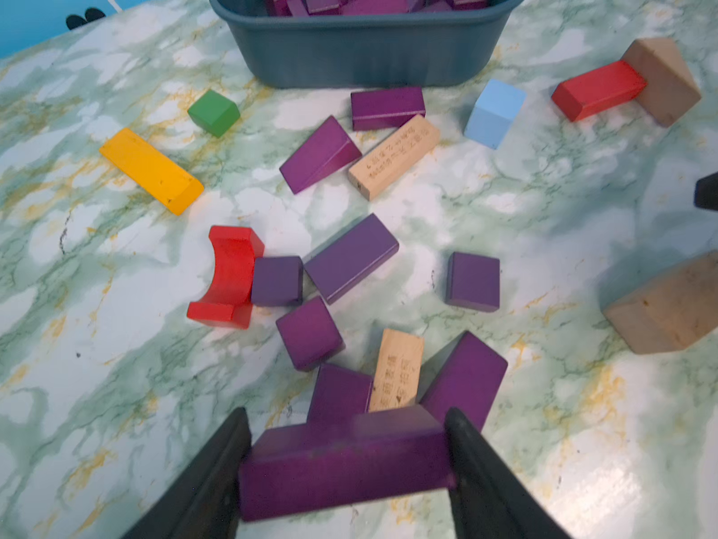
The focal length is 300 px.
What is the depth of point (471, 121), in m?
0.235
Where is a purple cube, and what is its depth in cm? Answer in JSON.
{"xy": [343, 386], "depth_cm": 16.2}
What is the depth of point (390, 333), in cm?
18.3
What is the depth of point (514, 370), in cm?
18.4
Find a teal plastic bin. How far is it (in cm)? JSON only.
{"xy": [414, 49], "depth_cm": 23.2}
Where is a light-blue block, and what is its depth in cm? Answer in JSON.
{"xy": [498, 103], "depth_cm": 22.1}
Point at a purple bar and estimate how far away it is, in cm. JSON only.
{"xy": [310, 466], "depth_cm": 8.3}
